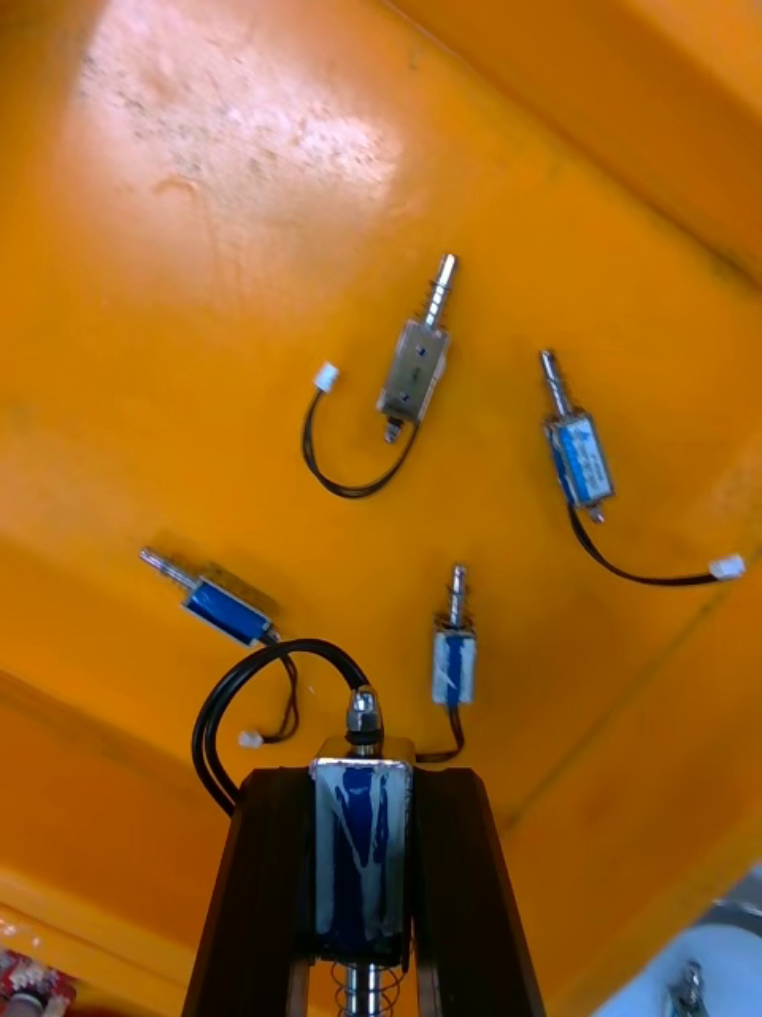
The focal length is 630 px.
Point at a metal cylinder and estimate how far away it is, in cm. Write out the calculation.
Location: (435, 305)
Edge pixels: (428, 326), (450, 255)
Apparent span = sqrt((450 - 428)^2 + (326 - 255)^2) = 74 px
Actual span ≈ 2.2 cm
Depth = focal length * actual span / apparent span = 630 * 2.2 / 74 = 18.7 cm
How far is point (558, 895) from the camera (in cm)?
22.5
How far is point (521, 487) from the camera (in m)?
0.221
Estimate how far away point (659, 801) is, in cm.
21.0
